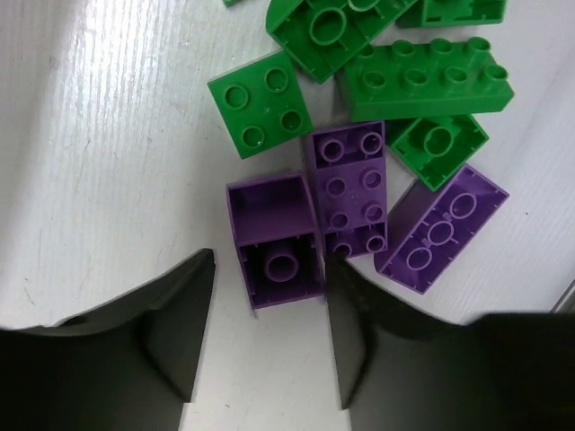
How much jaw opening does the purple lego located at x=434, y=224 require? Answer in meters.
0.038 metres
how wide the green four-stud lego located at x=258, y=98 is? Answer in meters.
0.030 metres
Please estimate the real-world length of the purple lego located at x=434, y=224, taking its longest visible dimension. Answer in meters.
0.062 metres
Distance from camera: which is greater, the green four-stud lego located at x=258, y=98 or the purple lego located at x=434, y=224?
the purple lego
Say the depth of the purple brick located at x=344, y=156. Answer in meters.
0.151 metres
